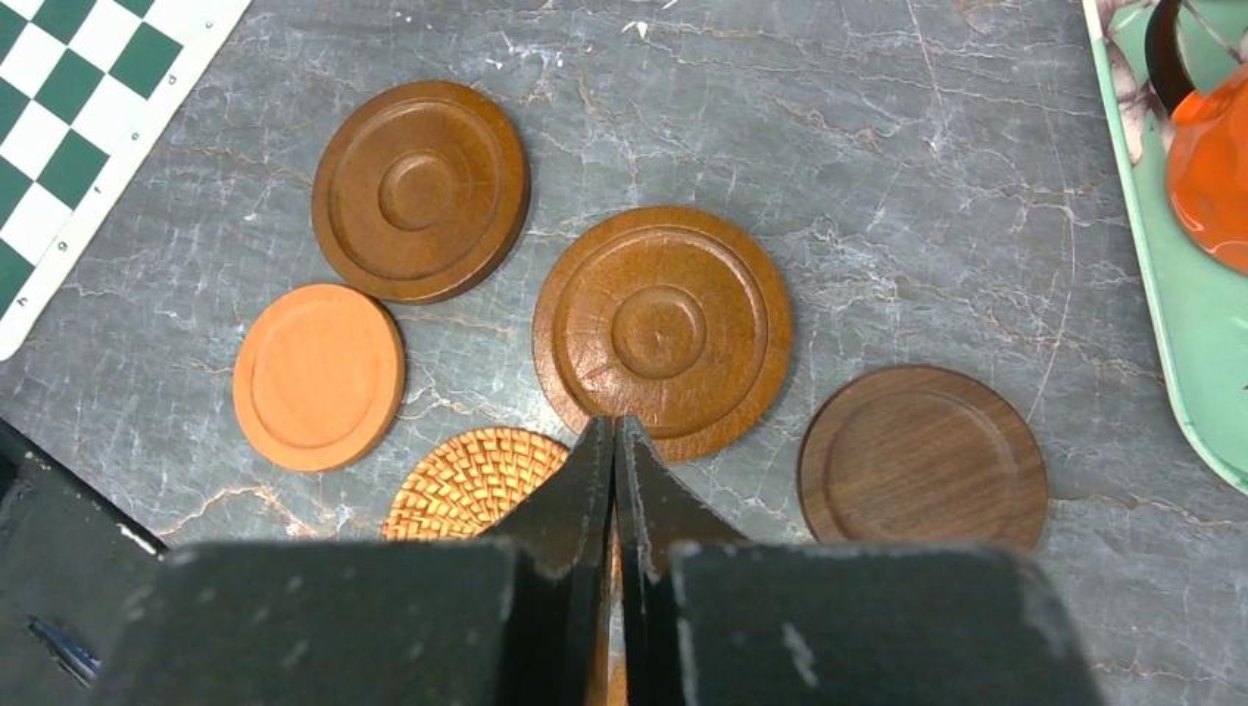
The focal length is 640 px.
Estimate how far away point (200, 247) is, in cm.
33.2
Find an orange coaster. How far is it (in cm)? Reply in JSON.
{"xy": [318, 368], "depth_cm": 30.1}
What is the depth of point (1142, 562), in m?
0.230
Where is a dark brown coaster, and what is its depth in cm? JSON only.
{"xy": [920, 471], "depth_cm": 24.3}
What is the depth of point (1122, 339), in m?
0.242
